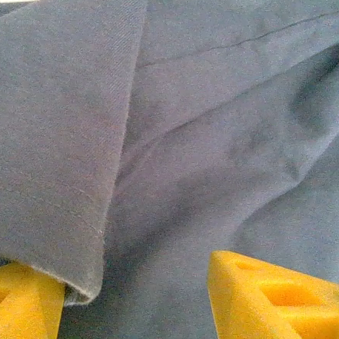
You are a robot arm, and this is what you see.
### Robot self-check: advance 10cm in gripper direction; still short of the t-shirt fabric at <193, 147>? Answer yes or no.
no

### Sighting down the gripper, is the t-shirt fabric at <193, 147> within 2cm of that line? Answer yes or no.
no

